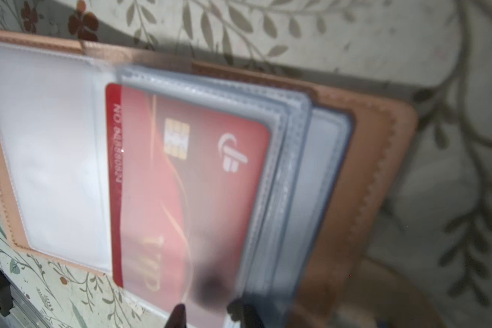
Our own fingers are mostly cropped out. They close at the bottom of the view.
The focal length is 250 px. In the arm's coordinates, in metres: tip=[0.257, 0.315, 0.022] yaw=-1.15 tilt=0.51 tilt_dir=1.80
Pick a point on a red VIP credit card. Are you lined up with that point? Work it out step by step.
Red VIP credit card: at (186, 152)
Spot straight below the gripper: (218, 320)
Error right in the picture ≈ -0.009 m
Error up in the picture ≈ 0.061 m
Picture right, in the arm's axes = (cos(yaw), sin(yaw)) = (cos(-1.15), sin(-1.15)) = (0.408, -0.913)
Picture up, in the arm's axes = (-sin(yaw), cos(yaw)) = (0.913, 0.408)
Move = error right × picture right + error up × picture up = -0.009 × (0.408, -0.913) + 0.061 × (0.913, 0.408) = (0.052, 0.033) m
Target = tip + move = (0.257, 0.315) + (0.052, 0.033) = (0.309, 0.348) m
Length of the move = √(0.052² + 0.033²) = 0.062 m
Lined up (within 0.02 m)? 0.062 ≥ 0.02, so no
